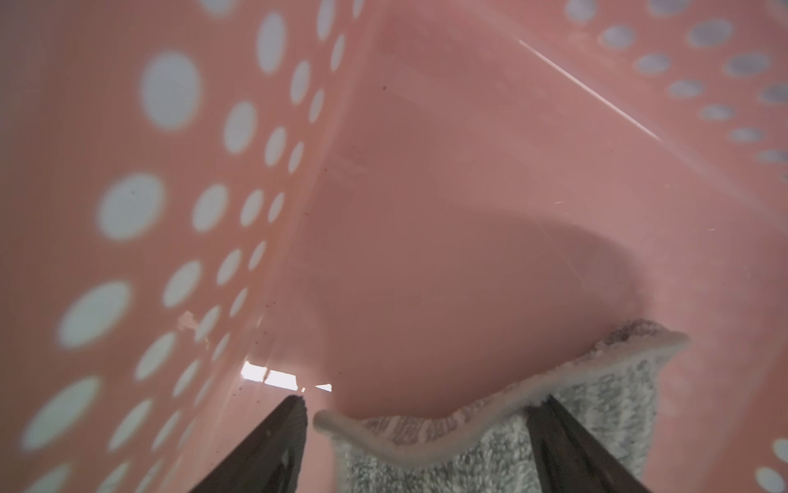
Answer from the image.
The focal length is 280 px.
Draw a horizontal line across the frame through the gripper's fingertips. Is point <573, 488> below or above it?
below
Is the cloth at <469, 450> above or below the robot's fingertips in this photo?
below
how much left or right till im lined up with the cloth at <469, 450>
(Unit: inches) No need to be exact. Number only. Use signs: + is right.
1
